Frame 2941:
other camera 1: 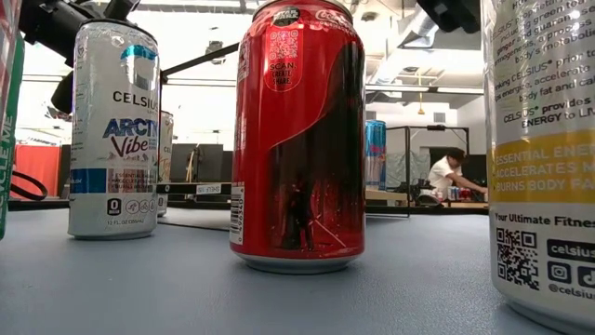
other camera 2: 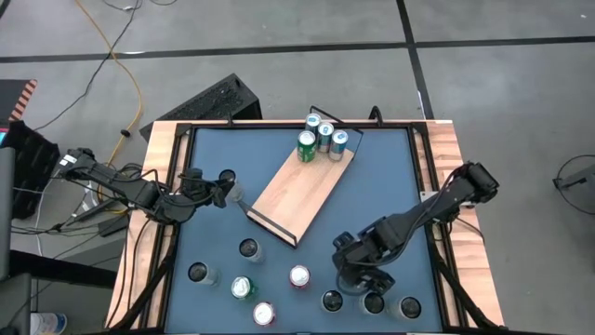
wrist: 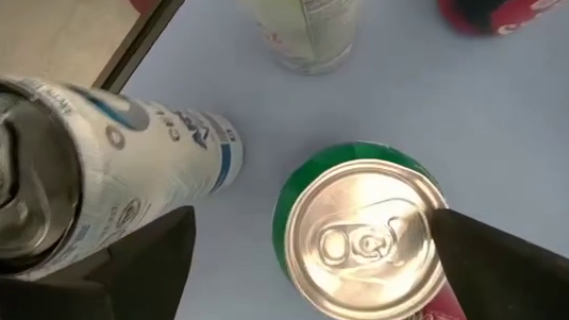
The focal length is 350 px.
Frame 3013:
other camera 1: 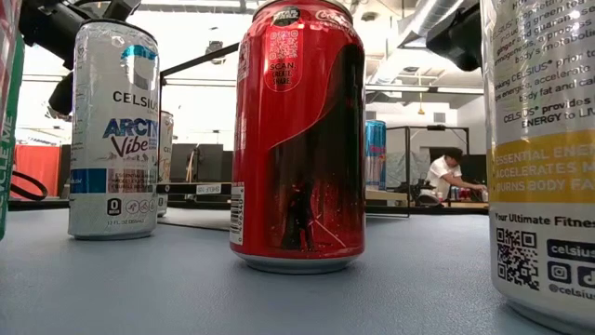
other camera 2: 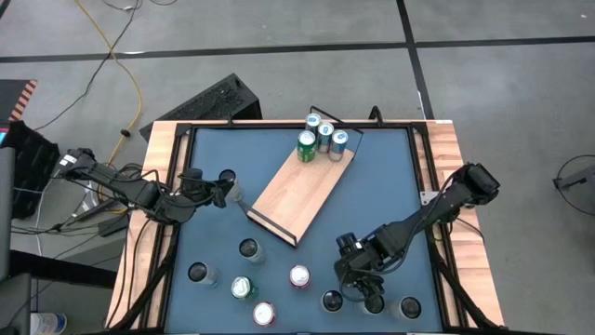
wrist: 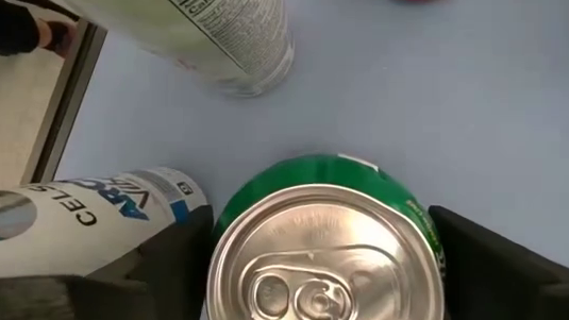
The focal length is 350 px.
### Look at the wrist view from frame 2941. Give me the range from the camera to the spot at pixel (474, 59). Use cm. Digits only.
21

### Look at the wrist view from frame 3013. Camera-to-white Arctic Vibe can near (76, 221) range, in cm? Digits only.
10

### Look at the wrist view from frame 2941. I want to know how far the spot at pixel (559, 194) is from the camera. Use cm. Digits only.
20

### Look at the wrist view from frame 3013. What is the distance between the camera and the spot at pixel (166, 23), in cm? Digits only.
8

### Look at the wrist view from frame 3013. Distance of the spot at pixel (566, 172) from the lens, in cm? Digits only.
17

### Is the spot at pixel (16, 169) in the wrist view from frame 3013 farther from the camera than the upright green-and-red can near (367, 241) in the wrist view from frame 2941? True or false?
True.

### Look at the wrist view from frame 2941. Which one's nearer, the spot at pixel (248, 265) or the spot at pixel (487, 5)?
spot at pixel (487, 5)

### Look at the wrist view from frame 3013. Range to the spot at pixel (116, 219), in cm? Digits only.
12

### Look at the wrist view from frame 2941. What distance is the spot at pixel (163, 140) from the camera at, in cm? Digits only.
13

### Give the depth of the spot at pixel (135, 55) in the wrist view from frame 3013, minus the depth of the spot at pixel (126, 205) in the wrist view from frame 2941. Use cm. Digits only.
10

